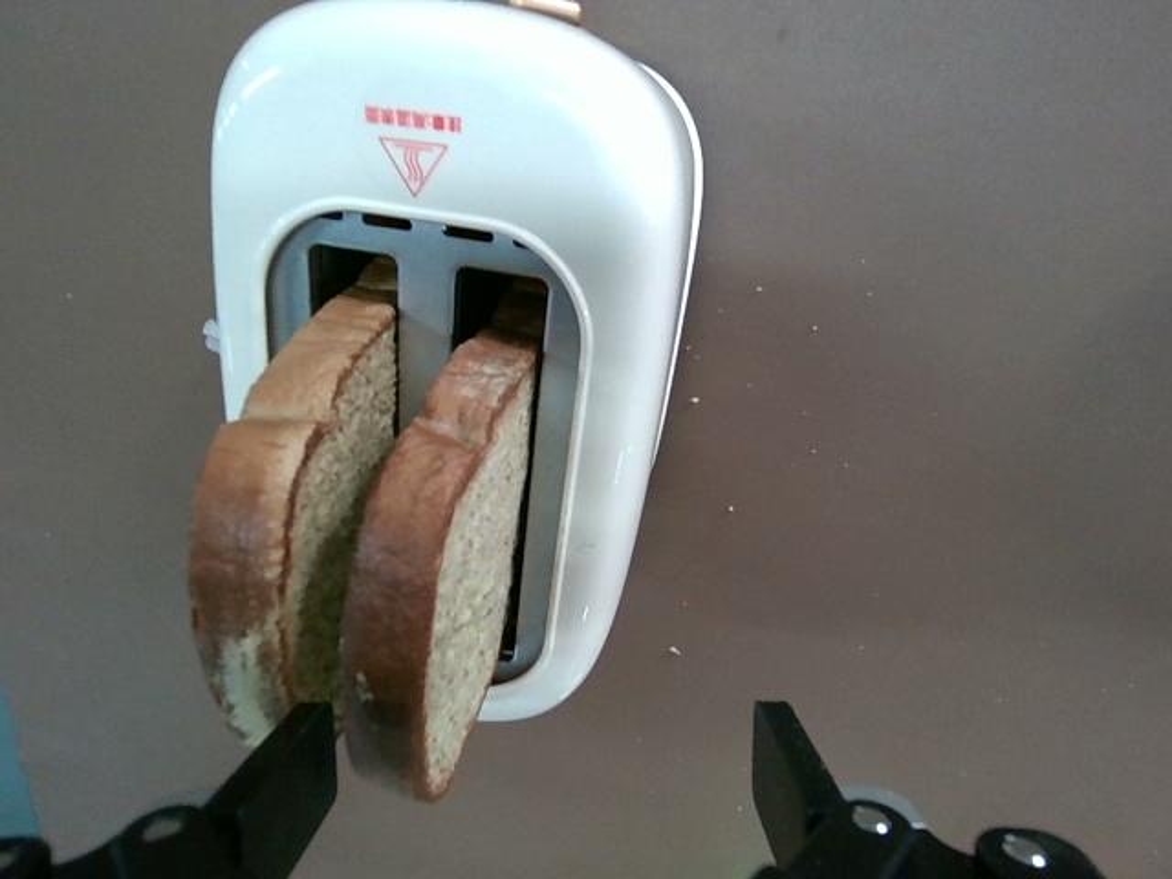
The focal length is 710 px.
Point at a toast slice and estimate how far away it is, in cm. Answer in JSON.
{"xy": [290, 471], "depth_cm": 14.6}
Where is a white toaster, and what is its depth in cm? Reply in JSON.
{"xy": [478, 145], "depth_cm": 16.9}
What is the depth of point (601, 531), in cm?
21.1
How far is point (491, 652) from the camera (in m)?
0.208
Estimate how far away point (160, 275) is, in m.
0.373
